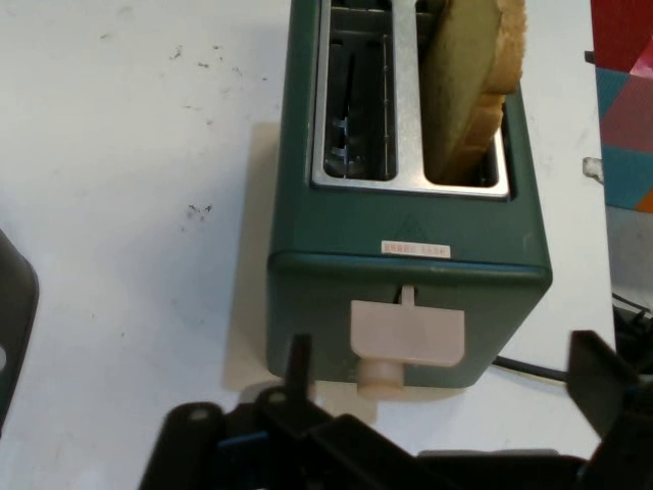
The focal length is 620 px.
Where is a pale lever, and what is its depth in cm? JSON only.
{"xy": [408, 331], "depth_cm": 26.9}
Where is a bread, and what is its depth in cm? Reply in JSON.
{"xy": [471, 83], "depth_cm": 29.9}
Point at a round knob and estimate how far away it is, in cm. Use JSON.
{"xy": [380, 379], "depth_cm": 31.3}
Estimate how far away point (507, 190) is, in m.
0.288
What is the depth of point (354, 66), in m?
0.397
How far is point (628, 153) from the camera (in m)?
1.060
